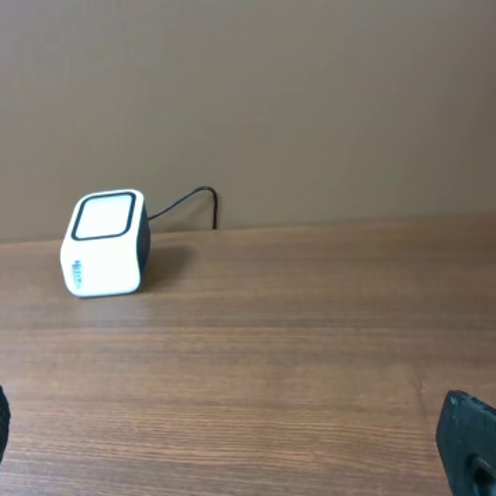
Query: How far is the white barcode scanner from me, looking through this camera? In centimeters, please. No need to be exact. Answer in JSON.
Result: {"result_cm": 50}
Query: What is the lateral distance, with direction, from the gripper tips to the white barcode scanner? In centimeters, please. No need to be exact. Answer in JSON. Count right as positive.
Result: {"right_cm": -13}
